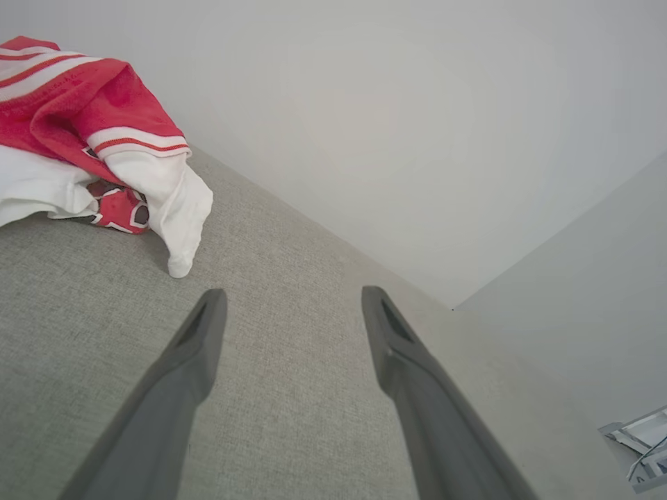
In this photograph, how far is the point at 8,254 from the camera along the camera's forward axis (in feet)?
0.550

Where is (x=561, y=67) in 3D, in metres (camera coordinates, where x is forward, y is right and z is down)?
(0.518, 0.330, -0.266)

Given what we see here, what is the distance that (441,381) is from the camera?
0.074m

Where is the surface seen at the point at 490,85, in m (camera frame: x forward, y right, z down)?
(0.528, 0.233, -0.246)

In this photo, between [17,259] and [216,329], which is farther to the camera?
[17,259]

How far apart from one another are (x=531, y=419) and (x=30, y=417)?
1.567 feet

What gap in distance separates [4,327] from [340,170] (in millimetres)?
507

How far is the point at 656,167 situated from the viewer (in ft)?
2.044

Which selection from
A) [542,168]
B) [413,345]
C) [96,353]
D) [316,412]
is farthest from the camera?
[542,168]

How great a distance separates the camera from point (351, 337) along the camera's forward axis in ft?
0.995

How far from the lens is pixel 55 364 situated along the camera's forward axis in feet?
0.497

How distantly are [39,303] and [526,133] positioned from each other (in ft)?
2.154

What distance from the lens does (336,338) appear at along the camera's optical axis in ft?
0.950

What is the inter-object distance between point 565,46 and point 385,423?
0.560 metres

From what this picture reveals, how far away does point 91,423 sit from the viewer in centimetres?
14.8

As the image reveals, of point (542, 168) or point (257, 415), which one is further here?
point (542, 168)

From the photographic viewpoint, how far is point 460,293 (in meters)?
0.784

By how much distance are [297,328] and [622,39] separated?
23.55 inches

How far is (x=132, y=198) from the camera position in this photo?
221mm

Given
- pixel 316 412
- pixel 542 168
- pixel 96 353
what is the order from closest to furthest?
pixel 96 353, pixel 316 412, pixel 542 168

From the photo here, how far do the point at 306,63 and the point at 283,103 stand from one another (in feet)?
0.217

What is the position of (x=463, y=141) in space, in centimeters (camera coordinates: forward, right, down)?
(57.8, 20.8, -17.7)

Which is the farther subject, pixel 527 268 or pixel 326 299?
pixel 527 268
